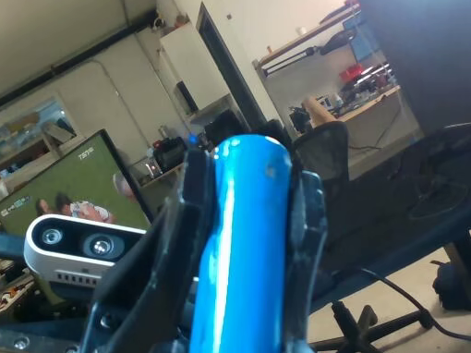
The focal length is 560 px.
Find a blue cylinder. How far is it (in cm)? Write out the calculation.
Position in the image: (239, 267)
Edges: (198, 280), (284, 287)
Size in the image = sqrt((284 - 198)**2 + (287 - 280)**2) = 86 px
Physical size ~ 1.7 cm
Depth = focal length * physical size / size in the image = 560 * 1.7 / 86 = 11.1 cm
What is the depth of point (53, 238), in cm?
24.0
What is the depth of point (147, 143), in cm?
606.1
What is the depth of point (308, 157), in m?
2.41
